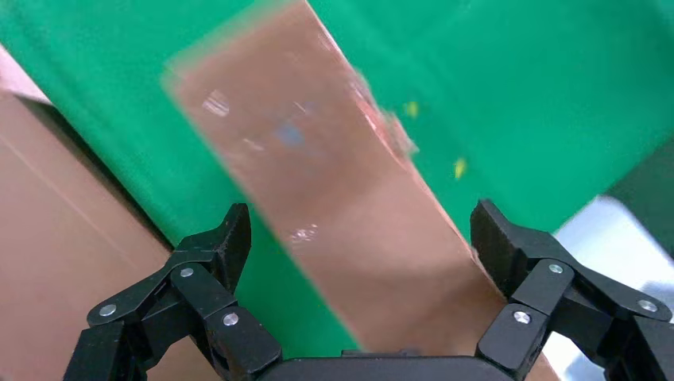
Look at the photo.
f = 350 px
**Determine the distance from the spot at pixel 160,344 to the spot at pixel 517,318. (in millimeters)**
Approx. 99 millimeters.

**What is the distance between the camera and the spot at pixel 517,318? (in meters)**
Approx. 0.083 meters.

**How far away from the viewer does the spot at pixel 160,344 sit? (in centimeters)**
Approx. 10.2 centimeters.

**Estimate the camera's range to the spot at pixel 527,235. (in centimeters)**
Approx. 12.5 centimeters.

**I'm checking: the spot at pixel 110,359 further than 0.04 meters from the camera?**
Yes.

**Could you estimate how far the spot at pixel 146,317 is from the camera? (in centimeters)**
Approx. 9.5 centimeters.

